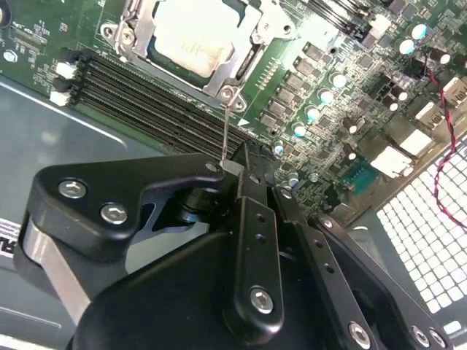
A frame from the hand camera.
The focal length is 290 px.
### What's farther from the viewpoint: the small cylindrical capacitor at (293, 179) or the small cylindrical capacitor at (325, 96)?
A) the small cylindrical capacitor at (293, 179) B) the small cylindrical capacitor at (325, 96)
A

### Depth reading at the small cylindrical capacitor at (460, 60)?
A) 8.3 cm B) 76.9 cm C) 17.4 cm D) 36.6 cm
C

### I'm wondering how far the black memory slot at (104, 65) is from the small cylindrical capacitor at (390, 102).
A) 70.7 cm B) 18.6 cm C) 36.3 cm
B

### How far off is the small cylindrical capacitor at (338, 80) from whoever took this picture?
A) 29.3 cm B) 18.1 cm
B

